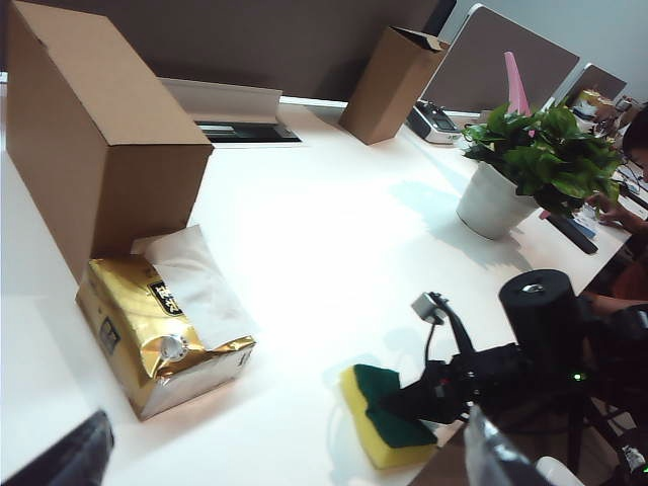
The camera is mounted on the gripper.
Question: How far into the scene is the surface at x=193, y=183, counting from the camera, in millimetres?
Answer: 427 mm

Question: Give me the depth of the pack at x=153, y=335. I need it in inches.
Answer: 14.7 in

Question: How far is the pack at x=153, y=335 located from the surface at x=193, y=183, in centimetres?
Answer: 14.2 cm

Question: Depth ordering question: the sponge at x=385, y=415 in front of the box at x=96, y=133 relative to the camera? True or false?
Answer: False

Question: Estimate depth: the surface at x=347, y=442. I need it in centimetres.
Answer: 45.3 cm

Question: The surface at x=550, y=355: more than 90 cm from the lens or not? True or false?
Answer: False

